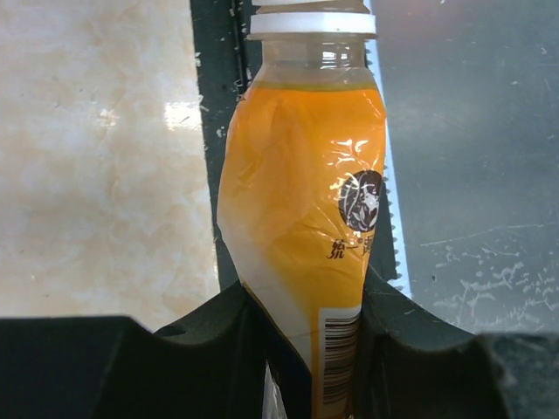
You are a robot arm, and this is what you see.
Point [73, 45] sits 27 centimetres from the camera.
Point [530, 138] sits 41 centimetres from the camera.
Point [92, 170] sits 26 centimetres from the camera.
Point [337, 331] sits 9 centimetres from the camera.
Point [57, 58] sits 26 centimetres from the camera.
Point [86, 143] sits 26 centimetres from the camera.
